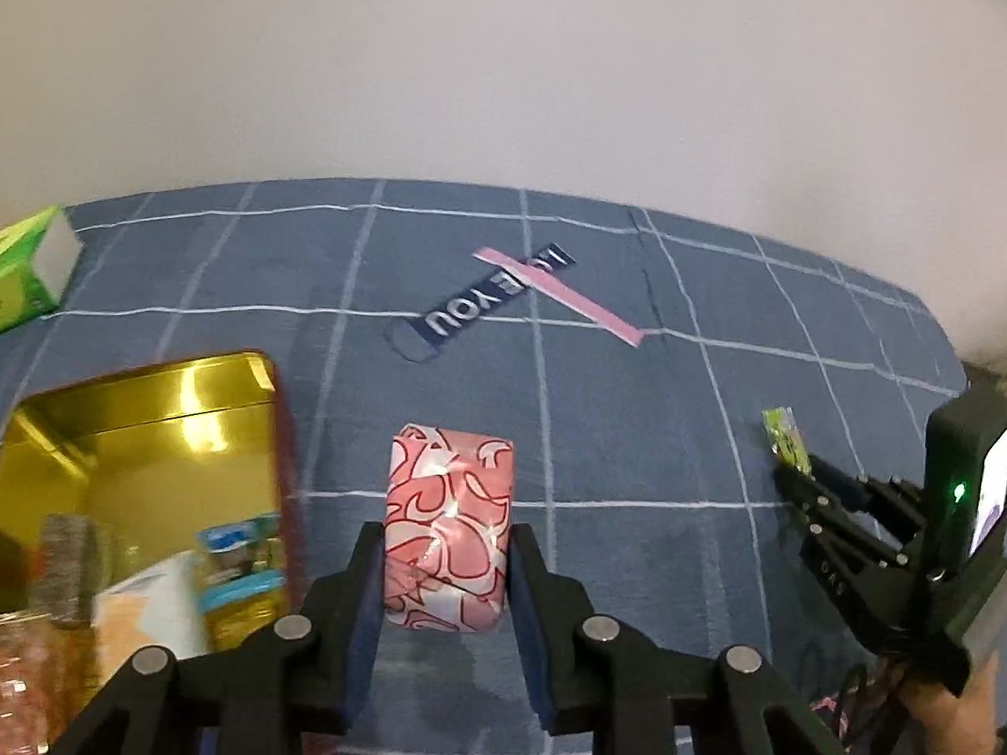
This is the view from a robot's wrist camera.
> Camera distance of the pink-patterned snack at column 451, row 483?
Close to 4.6 in.
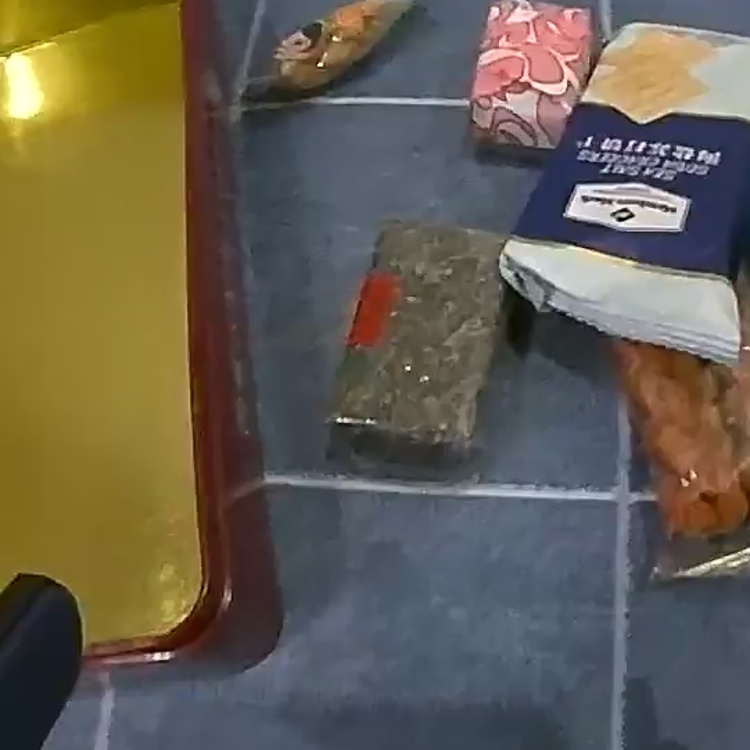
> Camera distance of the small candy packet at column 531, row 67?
Close to 9.4 in.
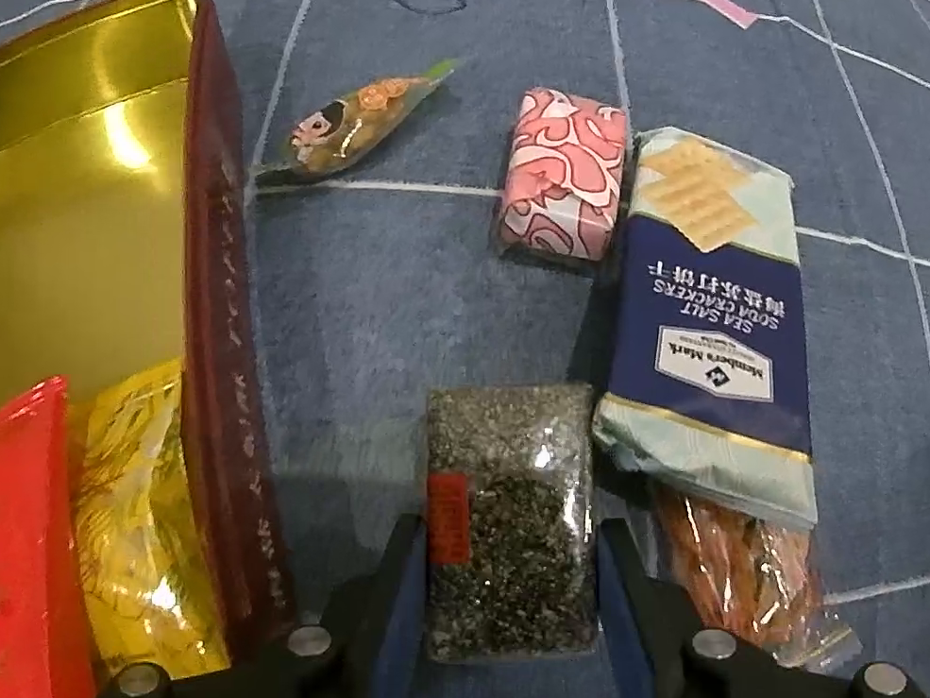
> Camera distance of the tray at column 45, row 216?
Close to 5.8 in.
